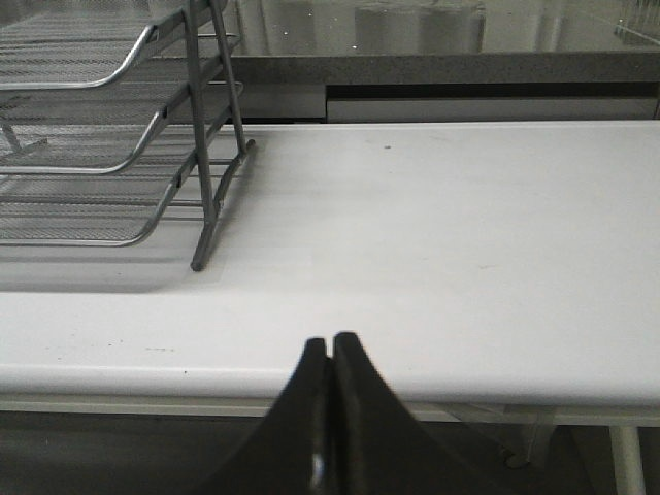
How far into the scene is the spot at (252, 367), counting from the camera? The spot at (252, 367) sits about 34 cm away.
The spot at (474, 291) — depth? Estimated at 41 cm.
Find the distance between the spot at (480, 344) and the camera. It's 36 cm away.
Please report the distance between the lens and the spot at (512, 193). Looks like 54 cm.
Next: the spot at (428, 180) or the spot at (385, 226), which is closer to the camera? The spot at (385, 226) sits closer.
